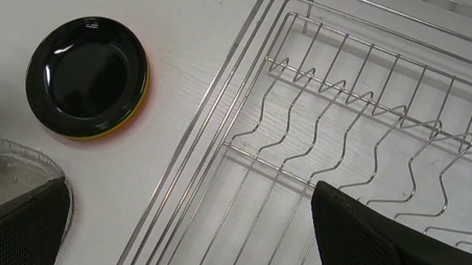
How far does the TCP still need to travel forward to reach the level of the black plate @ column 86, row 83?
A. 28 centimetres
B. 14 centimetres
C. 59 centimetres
A. 28 centimetres
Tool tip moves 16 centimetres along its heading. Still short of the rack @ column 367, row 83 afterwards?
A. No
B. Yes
B. Yes
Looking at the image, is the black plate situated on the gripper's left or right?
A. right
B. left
B. left
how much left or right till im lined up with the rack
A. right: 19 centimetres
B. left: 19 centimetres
A. right: 19 centimetres
